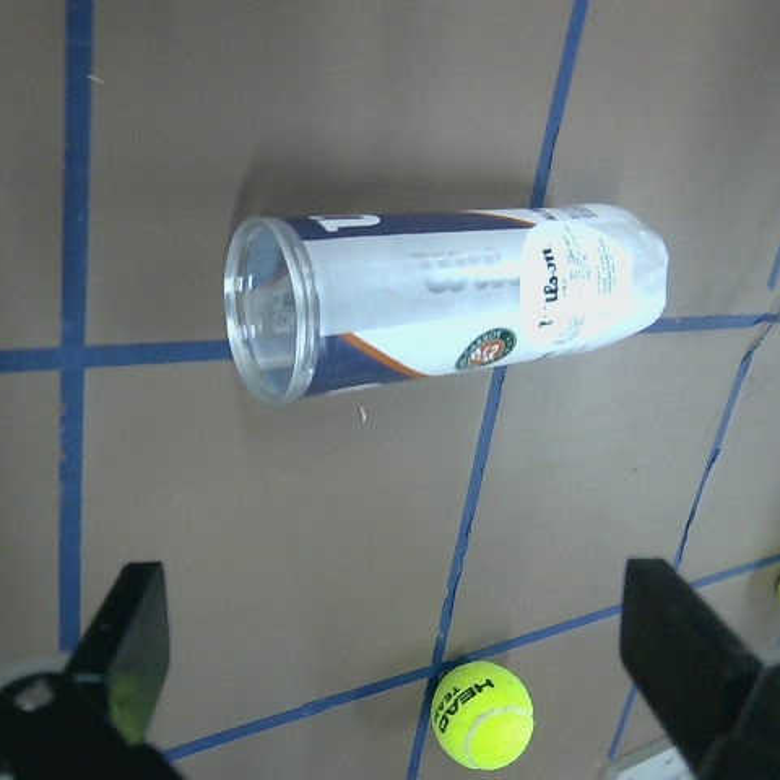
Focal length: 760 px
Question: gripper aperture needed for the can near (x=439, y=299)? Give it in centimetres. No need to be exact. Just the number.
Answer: 7

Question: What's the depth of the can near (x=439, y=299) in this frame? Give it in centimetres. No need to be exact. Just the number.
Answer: 31

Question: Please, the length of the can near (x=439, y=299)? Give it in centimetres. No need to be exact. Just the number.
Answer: 22

